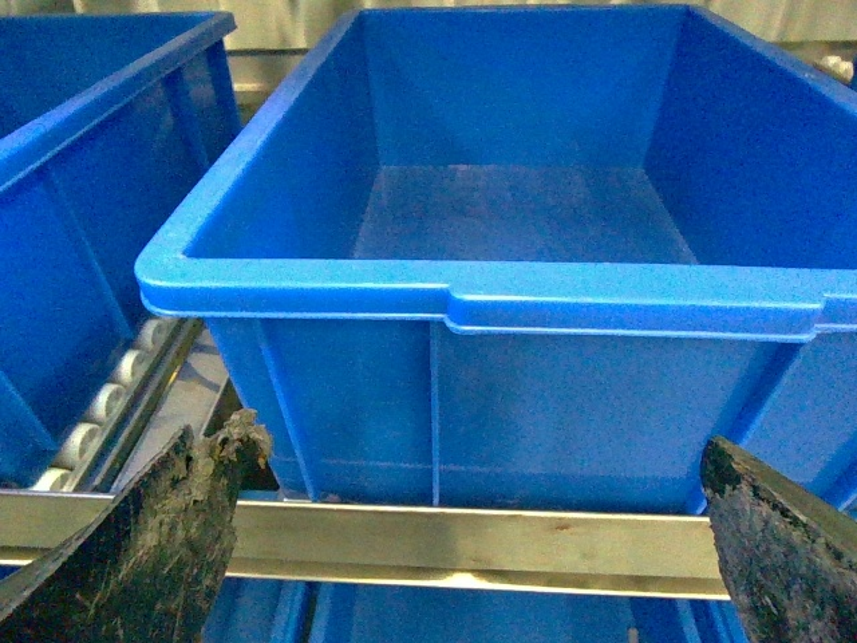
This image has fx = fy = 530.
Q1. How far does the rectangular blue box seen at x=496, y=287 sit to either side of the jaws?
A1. right by 1.4 cm

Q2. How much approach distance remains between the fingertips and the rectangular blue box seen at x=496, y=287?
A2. 8.0 cm

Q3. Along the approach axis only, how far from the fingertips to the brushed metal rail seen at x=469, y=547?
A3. 10.6 cm

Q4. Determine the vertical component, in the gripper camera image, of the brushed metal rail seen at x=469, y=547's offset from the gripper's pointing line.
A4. down by 16.8 cm

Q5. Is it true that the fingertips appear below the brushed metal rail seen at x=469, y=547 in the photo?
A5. no

